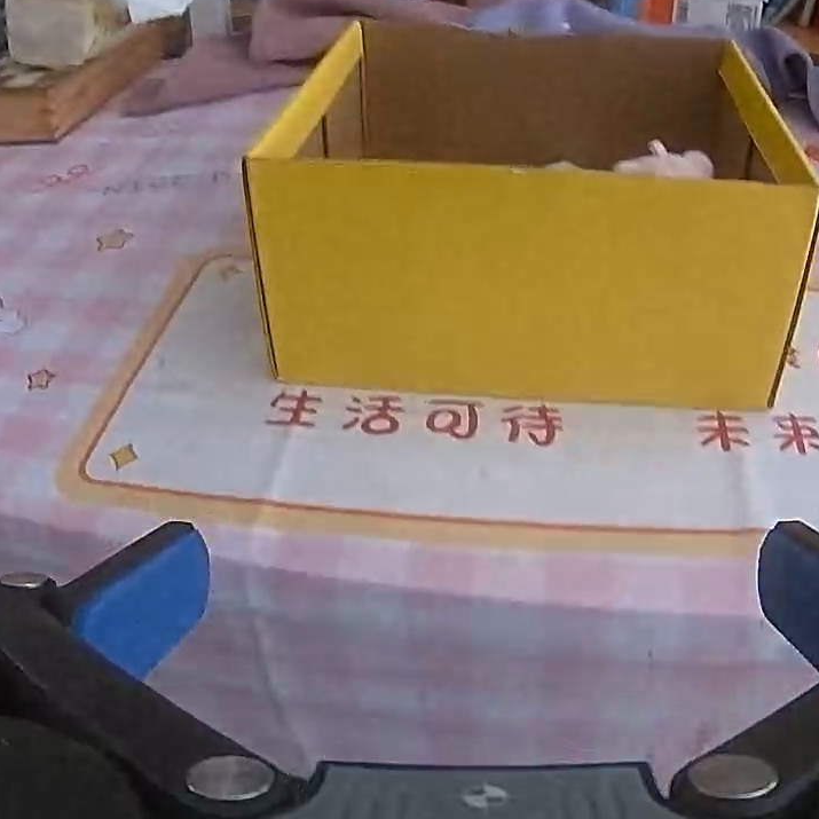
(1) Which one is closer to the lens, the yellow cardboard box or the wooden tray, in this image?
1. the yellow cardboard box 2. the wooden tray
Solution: 1
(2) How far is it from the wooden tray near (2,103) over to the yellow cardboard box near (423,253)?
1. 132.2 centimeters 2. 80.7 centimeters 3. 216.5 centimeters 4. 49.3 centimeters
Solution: 4
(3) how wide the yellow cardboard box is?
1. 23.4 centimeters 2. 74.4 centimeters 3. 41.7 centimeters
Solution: 1
